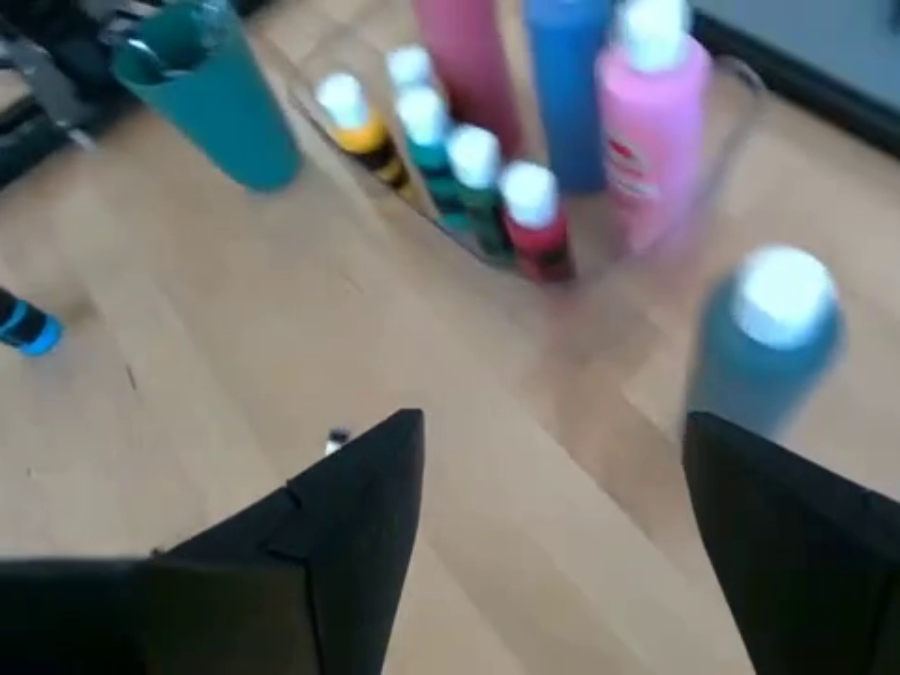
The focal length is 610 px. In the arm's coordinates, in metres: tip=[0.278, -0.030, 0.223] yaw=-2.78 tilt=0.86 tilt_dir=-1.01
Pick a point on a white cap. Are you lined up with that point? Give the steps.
White cap: pixel (782, 306)
Where the gripper would land, going straight down: (623, 575)
Error right in the picture ≈ 0.063 m
Error up in the picture ≈ 0.066 m
Picture right, in the arm's axes = (cos(yaw), sin(yaw)) = (cos(-2.78), sin(-2.78)) = (-0.935, -0.354)
Picture up, in the arm's axes = (-sin(yaw), cos(yaw)) = (0.354, -0.935)
Move = error right × picture right + error up × picture up = 0.063 × (-0.935, -0.354) + 0.066 × (0.354, -0.935) = (-0.036, -0.084) m
New position = tip + move = (0.278, -0.030) + (-0.036, -0.084) = (0.242, -0.114) m
Distance to move = √((-0.036)² + (-0.084)²) = 0.091 m
Lined up (within 0.02 m)? 0.091 ≥ 0.02, so no
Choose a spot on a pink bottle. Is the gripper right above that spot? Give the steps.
Pink bottle: pixel (471, 55)
Where the gripper would land, going straight down: (623, 575)
Error right in the picture ≈ -0.064 m
Error up in the picture ≈ 0.294 m
Picture right, in the arm's axes = (cos(yaw), sin(yaw)) = (cos(-2.78), sin(-2.78)) = (-0.935, -0.354)
Picture up, in the arm's axes = (-sin(yaw), cos(yaw)) = (0.354, -0.935)
Move = error right × picture right + error up × picture up = -0.064 × (-0.935, -0.354) + 0.294 × (0.354, -0.935) = (0.164, -0.252) m
New position = tip + move = (0.278, -0.030) + (0.164, -0.252) = (0.442, -0.282) m
Distance to move = √(0.164² + (-0.252)²) = 0.301 m
Lined up (within 0.02 m)? 0.301 ≥ 0.02, so no
